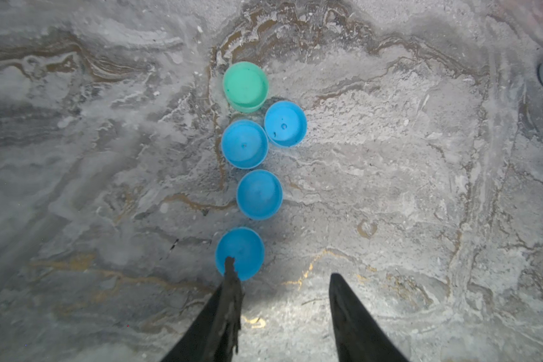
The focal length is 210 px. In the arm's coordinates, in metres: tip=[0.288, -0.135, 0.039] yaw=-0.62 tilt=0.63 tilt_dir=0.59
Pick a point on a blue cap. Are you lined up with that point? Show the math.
Blue cap: at (240, 244)
Spot straight below the gripper: (272, 264)
Error right in the image: about -0.019 m
Error up in the image: about 0.013 m
Image right, in the arm's axes = (cos(yaw), sin(yaw)) = (cos(-0.62), sin(-0.62)) = (0.814, -0.581)
Image up, in the arm's axes = (-sin(yaw), cos(yaw)) = (0.581, 0.814)
Move = error right * image right + error up * image up = -0.019 * (0.814, -0.581) + 0.013 * (0.581, 0.814) = (-0.008, 0.022) m
Target = tip + move = (0.288, -0.135) + (-0.008, 0.022) = (0.280, -0.113) m
Distance to move = sqrt((-0.008)^2 + 0.022^2) = 0.023 m
Lined up (within 0.02 m)? 0.023 >= 0.02, so no
